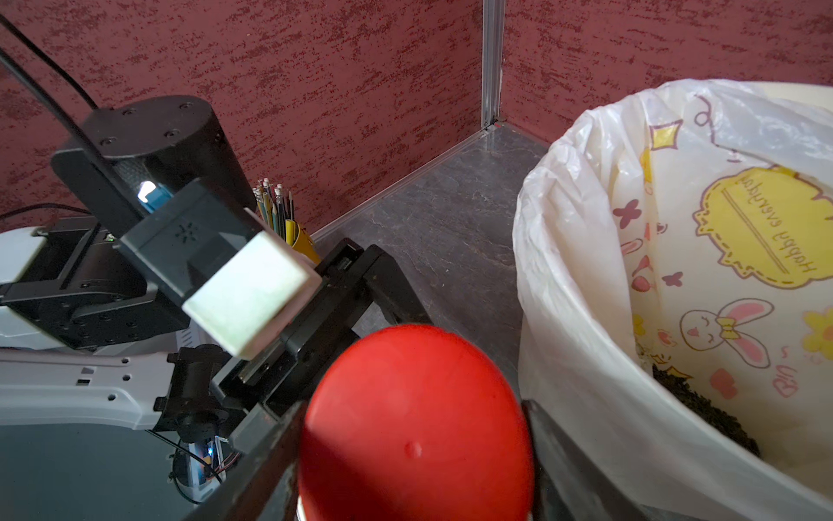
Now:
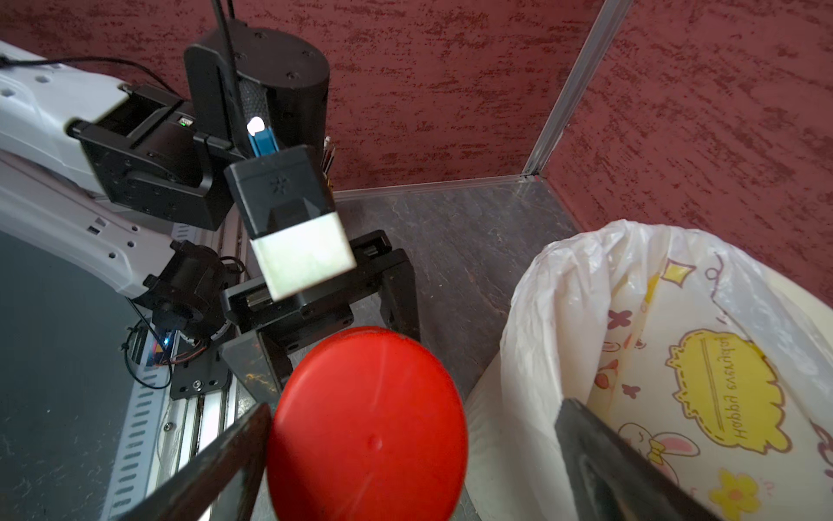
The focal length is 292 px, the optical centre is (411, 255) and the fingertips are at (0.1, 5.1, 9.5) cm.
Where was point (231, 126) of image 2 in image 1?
[139, 212]
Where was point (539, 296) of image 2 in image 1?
[530, 229]
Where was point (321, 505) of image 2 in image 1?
out of view
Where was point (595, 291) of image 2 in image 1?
[587, 196]
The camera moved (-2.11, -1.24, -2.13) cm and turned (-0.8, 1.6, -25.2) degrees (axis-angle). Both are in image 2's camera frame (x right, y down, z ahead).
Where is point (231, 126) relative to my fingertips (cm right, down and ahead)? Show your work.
In image 1: (139, 212)
Lens distortion: small
Without the rotation = (139, 212) rotated by (0.8, -1.6, 25.2) degrees = (169, 90)
Shift in x = 169 − 231 = -62 px
Pixels from centre = 169 − 411 = -242 px
Depth = (focal length × move right − pixels from centre × move ahead) ÷ shift = (292 × (-2.11) − (-242) × (-2.13)) ÷ (-62) = (-616.12 − 515.46) ÷ (-62) = -1131.58 ÷ (-62) = 18.3 cm
Right of the camera ≈ -11.3 cm
Down from the camera ≈ -7.4 cm
Offset = (right, down, depth) − fingertips = (-11.3, -7.4, 18.3) − (0.1, 5.1, 9.5) = (-11.4, -12.5, 8.8) cm
Between the fingers? no
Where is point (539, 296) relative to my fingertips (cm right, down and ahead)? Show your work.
In image 1: (530, 229)
Lens distortion: small, but non-square pixels can throw off triangulation
Depth ≈ 19.9 cm
Right of the camera = (x − centre x) × depth ÷ focal length = (539 − 411) × 19.9 ÷ 292 = 8.7 cm
Down from the camera = (y − centre y) × depth ÷ focal length = (296 − 255) × 19.9 ÷ 292 = 2.8 cm
Offset = (right, down, depth) − fingertips = (8.7, 2.8, 19.9) − (0.1, 5.1, 9.5) = (8.6, -2.3, 10.4) cm
Between the fingers? no
